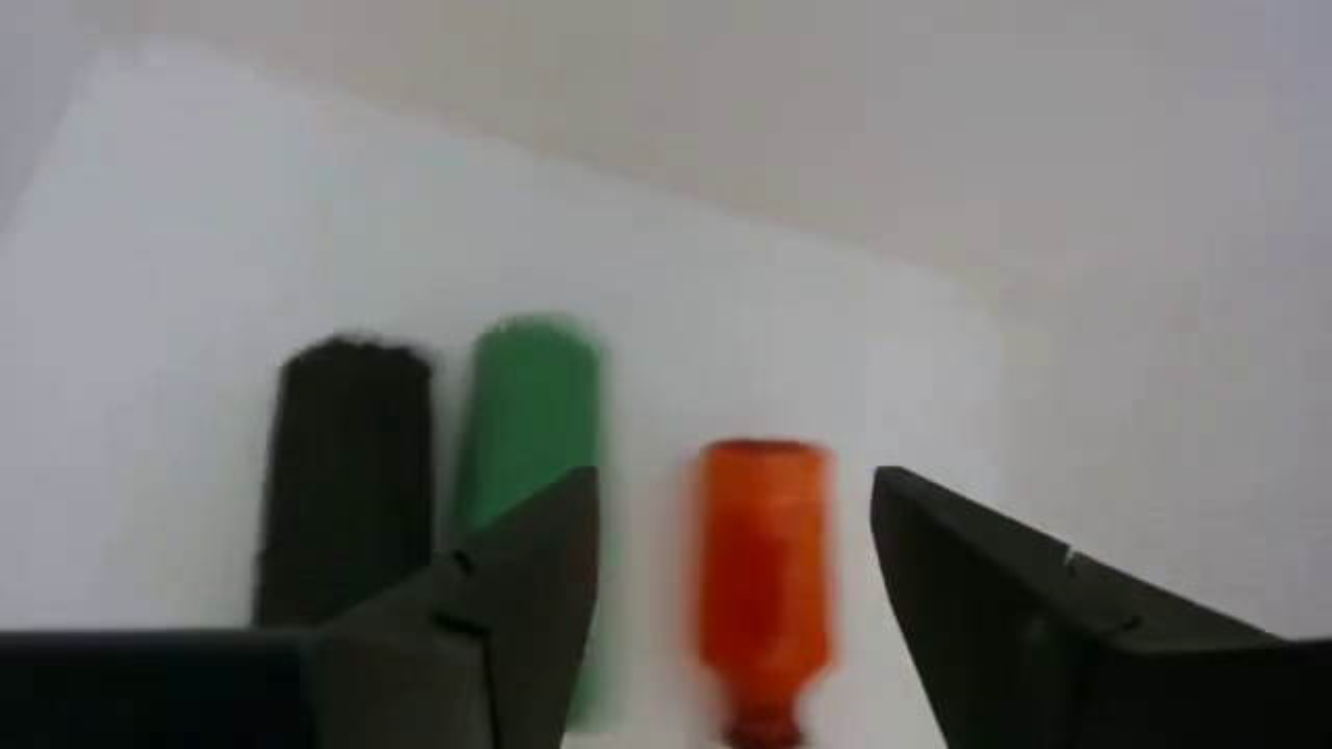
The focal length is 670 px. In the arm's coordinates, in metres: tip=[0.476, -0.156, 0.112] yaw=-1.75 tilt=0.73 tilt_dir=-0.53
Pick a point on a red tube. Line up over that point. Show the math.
Red tube: at (754, 550)
Where the gripper would land: (602, 539)
Gap right in the picture ~ 0.040 m
Gap up in the picture ~ -0.004 m
Picture right, in the arm's axes = (cos(yaw), sin(yaw)) = (cos(-1.75), sin(-1.75)) = (-0.178, -0.984)
Picture up, in the arm's axes = (-sin(yaw), cos(yaw)) = (0.984, -0.178)
Move = gap right * picture right + gap up * picture up = 0.040 * (-0.178, -0.984) + (-0.004) * (0.984, -0.178) = (-0.011, -0.039) m
New position = tip + move = (0.476, -0.156) + (-0.011, -0.039) = (0.465, -0.195) m
Length of the move = sqrt((-0.011)**2 + (-0.039)**2) = 0.041 m
Already lined up (within 0.02 m)? 0.041 >= 0.02, so no
